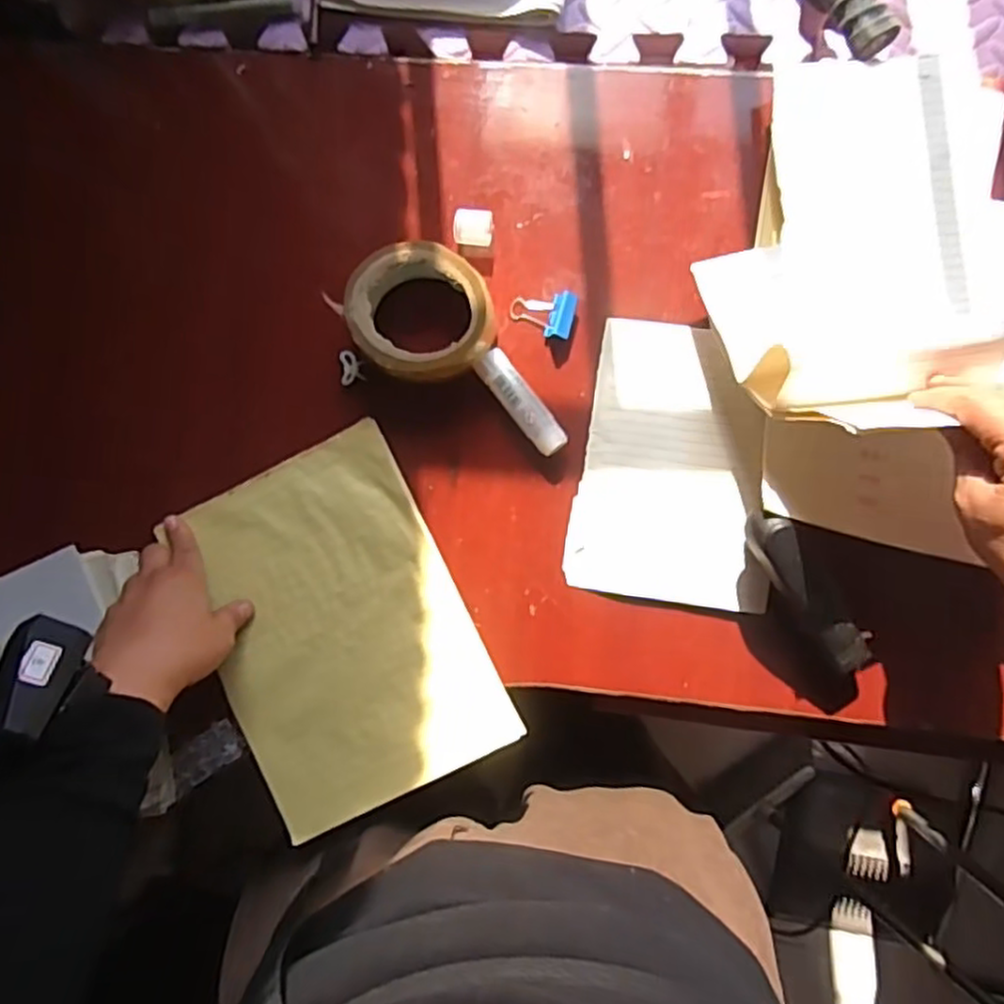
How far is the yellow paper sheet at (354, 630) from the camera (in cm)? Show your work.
Endpoints: (257, 474), (411, 791)
Actual span ≈ 25.8 cm
Span in the image = √((411 − 257)² + (791 − 474)²) = 352 px
Focal length ≈ 720 px
Distance from the camera = focal length × actual span ÷ span in the image = 720 × 25.8 ÷ 352 = 52.8 cm
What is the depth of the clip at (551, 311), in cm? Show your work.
Endpoints: (509, 315), (576, 315)
Actual span ≈ 4.9 cm
Span in the image = 576 − 509 = 67 px
Distance from the camera = focal length × actual span ÷ span in the image = 720 × 4.9 ÷ 67 = 52.7 cm
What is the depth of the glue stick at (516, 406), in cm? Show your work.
Endpoints: (483, 354), (559, 451)
Actual span ≈ 8.9 cm
Span in the image = √((559 − 483)² + (451 − 354)²) = 123 px
Distance from the camera = focal length × actual span ÷ span in the image = 720 × 8.9 ÷ 123 = 52.1 cm
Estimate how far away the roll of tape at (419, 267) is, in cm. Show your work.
Endpoints: (342, 313), (495, 313)
Actual span ≈ 11.0 cm
Span in the image = 495 − 342 = 153 px
Distance from the camera = focal length × actual span ÷ span in the image = 720 × 11.0 ÷ 153 = 51.8 cm
